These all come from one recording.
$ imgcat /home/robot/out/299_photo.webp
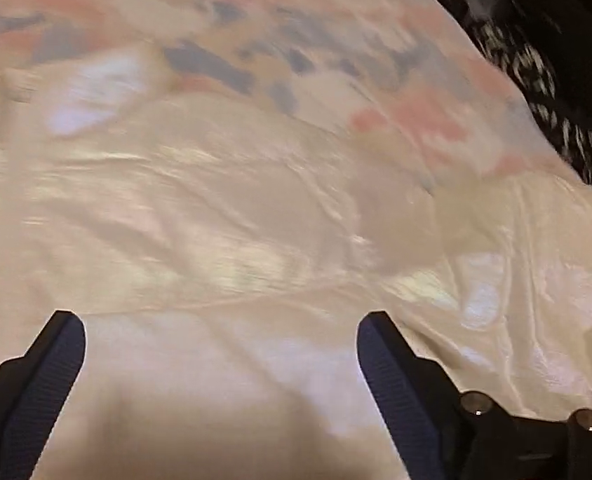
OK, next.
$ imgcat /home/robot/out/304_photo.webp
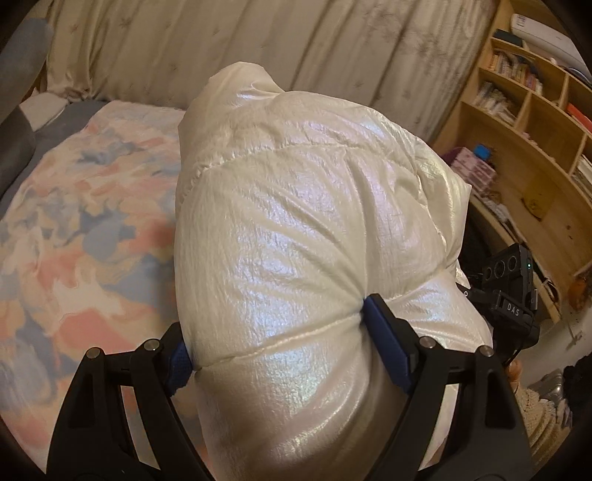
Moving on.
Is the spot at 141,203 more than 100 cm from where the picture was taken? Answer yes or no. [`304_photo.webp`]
no
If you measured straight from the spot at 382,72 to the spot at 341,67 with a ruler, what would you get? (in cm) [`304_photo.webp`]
~27.9 cm
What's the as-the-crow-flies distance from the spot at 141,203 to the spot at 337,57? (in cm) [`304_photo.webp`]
I get 120.1 cm.
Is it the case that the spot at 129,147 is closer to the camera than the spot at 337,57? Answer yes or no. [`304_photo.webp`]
yes
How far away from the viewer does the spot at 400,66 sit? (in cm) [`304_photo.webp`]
That's 96.5 cm.
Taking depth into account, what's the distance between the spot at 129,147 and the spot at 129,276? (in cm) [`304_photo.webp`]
Around 51.5 cm.
